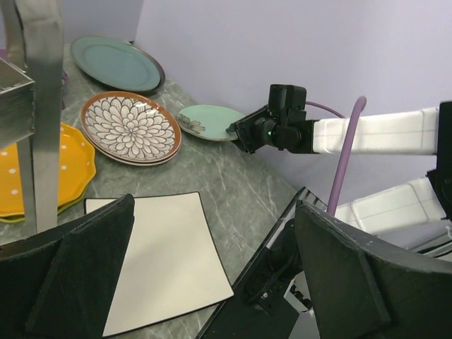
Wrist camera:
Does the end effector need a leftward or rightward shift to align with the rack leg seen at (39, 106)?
Left
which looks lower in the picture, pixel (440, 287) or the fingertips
Pixel (440, 287)
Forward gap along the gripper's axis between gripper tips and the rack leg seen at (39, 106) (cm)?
Around 2.3 cm
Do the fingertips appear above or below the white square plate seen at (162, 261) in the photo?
Above
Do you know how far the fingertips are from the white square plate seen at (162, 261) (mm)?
Around 352 mm
